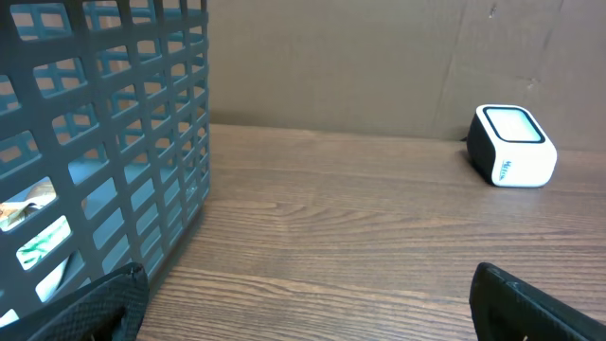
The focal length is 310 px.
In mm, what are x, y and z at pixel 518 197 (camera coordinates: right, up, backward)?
(307, -38, -438)

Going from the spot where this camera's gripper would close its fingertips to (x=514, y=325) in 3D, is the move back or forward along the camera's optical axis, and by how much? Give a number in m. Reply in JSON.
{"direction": "back", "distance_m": 0.025}

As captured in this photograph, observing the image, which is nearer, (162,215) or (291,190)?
(162,215)

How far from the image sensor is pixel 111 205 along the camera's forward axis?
17.4cm

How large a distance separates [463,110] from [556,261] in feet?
1.074

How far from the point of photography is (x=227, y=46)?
0.582 metres

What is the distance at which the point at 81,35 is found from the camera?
14.0cm

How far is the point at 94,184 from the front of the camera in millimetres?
158

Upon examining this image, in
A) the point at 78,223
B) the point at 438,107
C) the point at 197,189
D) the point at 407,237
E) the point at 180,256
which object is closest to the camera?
the point at 78,223

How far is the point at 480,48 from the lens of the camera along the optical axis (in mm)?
524

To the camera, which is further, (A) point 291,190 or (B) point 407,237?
(A) point 291,190

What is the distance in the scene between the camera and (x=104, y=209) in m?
0.170

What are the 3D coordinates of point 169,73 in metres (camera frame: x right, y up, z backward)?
(-0.095, 0.069, -0.215)

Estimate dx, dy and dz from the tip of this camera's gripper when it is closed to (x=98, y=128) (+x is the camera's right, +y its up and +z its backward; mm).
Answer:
(-103, 55, -59)

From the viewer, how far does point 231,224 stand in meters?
0.373

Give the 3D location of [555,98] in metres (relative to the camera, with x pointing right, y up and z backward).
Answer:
(0.451, 0.132, -0.547)

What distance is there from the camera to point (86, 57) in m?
0.143

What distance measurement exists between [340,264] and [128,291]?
0.851 feet

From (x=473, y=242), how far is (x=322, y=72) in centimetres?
38.7

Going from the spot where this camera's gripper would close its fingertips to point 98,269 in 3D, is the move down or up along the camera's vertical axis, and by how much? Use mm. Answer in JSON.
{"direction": "down", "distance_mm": 21}

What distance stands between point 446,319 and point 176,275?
10.09 inches

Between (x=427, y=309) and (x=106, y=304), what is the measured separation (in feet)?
0.904

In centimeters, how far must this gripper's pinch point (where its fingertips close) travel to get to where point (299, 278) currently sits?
22.2

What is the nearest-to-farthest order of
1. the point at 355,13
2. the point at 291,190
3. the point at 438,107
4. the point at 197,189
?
the point at 197,189 → the point at 291,190 → the point at 355,13 → the point at 438,107

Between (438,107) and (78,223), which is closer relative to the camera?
(78,223)

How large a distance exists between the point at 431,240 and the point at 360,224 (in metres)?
0.084

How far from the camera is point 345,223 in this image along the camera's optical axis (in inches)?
14.94
